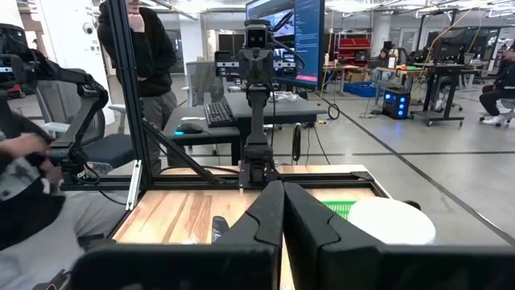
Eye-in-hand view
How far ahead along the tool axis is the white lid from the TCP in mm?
202 mm

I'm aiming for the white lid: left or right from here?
right

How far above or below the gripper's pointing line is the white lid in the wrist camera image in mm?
down by 159 mm

